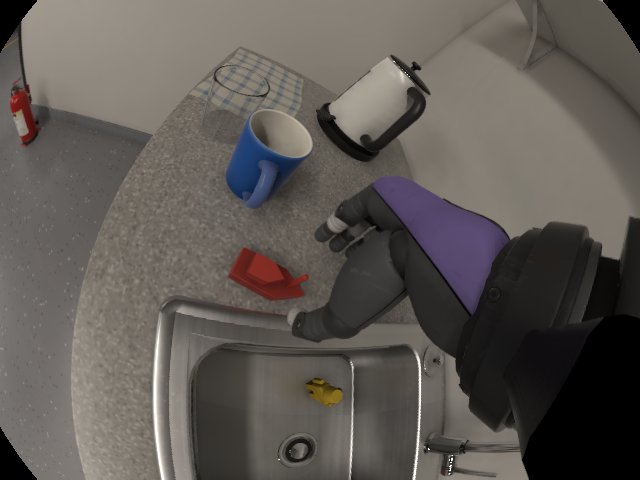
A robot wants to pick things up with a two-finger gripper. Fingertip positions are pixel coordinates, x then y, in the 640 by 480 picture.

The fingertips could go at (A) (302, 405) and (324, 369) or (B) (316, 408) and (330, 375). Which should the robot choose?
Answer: B

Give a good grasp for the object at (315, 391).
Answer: [[318, 406], [328, 375]]

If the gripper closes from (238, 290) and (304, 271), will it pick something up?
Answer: Yes

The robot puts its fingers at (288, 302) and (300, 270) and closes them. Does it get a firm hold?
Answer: Yes

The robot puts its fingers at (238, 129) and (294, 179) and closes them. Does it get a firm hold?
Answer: Yes

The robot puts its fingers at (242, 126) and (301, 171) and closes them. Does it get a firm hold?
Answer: Yes

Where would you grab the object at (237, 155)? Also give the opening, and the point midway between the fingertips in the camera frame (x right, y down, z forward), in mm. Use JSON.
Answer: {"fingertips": [[236, 130], [293, 180]], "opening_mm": 90, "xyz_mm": [-62, -95, 231]}

